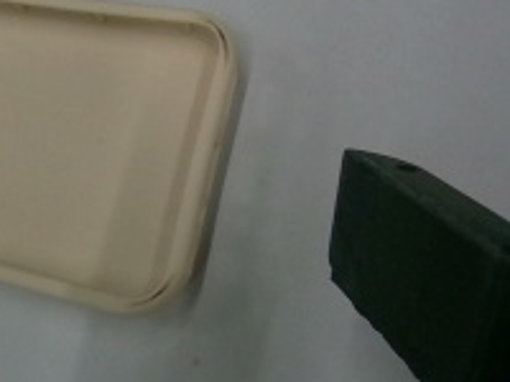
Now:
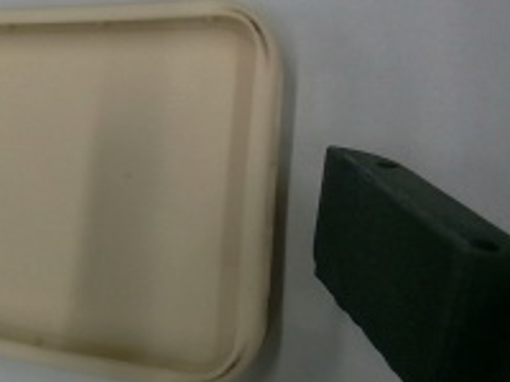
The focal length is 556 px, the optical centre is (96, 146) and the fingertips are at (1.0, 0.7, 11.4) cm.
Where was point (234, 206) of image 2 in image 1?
[180, 175]
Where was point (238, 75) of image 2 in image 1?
[201, 76]
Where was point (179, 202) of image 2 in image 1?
[138, 166]
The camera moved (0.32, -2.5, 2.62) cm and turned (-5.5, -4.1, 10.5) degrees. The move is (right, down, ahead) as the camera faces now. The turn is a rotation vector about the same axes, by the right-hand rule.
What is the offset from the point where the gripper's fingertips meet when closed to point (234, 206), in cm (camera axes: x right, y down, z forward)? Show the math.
Same point in image 1: (180, 175)
Lens distortion: small
With the camera's turn undone = (180, 175) rotated by (5.5, 4.1, -10.5) degrees = (220, 102)
Disparity in y = 102 - 206 = -104 px
Pixels from centre = 102 - 146 = -44 px
Depth = (focal length * move down - pixels from centre * move ahead) / disparity = (556 * (-2.5) - (-44) * 2.62) / (-104) = (-1390 - (-115.28)) / (-104) = -1274.72 / (-104) = 12.3 cm
Right of the camera = (x - centre x) * depth / focal length = (234 - 96) * 12.3 / 556 = 3.1 cm
Down from the camera = (y - centre y) * depth / focal length = (206 - 146) * 12.3 / 556 = 1.3 cm
From the fingertips = (right, down, depth) - fingertips = (3.1, 1.3, 12.3) - (1.0, 0.7, 11.4) = (2.1, 0.6, 0.9) cm
If I closed now, would that point be between the fingertips? maybe
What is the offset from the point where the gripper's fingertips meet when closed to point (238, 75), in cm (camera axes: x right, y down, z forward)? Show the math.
Same point in image 1: (201, 76)
Lens distortion: small
With the camera's turn undone = (201, 76) rotated by (5.5, 4.1, -10.5) degrees = (225, -3)
Disparity in y = -3 - 75 = -78 px
Pixels from centre = -3 - 146 = -149 px
Depth = (focal length * move down - pixels from centre * move ahead) / disparity = (556 * (-2.5) - (-149) * 2.62) / (-78) = (-1390 - (-390.38)) / (-78) = -999.62 / (-78) = 12.8 cm
Right of the camera = (x - centre x) * depth / focal length = (238 - 96) * 12.8 / 556 = 3.3 cm
Down from the camera = (y - centre y) * depth / focal length = (75 - 146) * 12.8 / 556 = -1.6 cm
From the fingertips = (right, down, depth) - fingertips = (3.3, -1.6, 12.8) - (1.0, 0.7, 11.4) = (2.3, -2.3, 1.4) cm
If I closed now, would that point be between the fingertips? no
